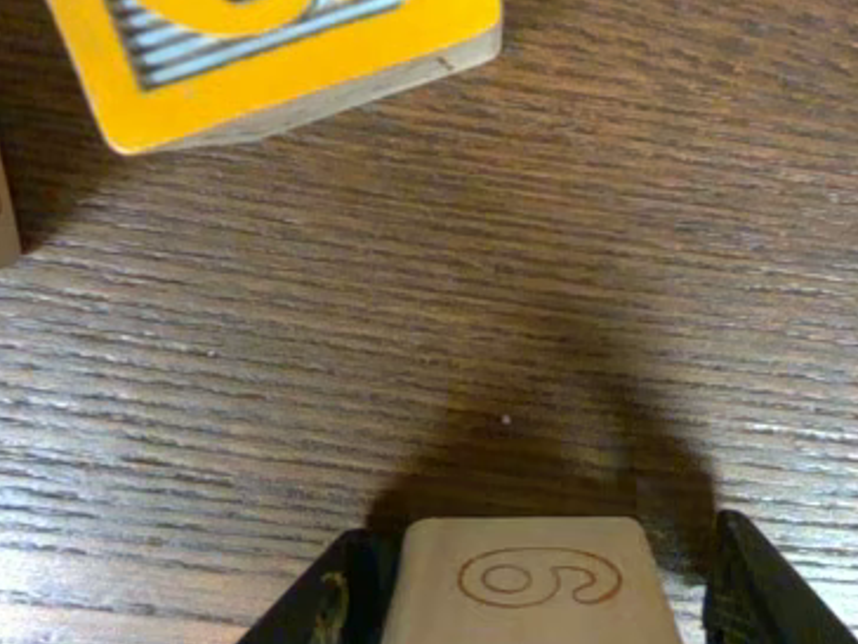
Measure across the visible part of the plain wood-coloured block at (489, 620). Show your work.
Physical size: about 3.1 cm
Endpoints: (387, 620), (672, 620)
Size in the image = 672 - 387 = 285 px
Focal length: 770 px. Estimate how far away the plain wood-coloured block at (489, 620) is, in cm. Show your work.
Depth = focal length * physical size / size in the image = 770 * 3.1 / 285 = 8.4 cm
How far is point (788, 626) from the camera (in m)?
0.071
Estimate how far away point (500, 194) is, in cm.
9.0
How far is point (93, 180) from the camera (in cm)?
8.8
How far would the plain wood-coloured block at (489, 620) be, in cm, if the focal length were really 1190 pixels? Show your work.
Depth = focal length * physical size / size in the image = 1190 * 3.1 / 285 = 12.9 cm
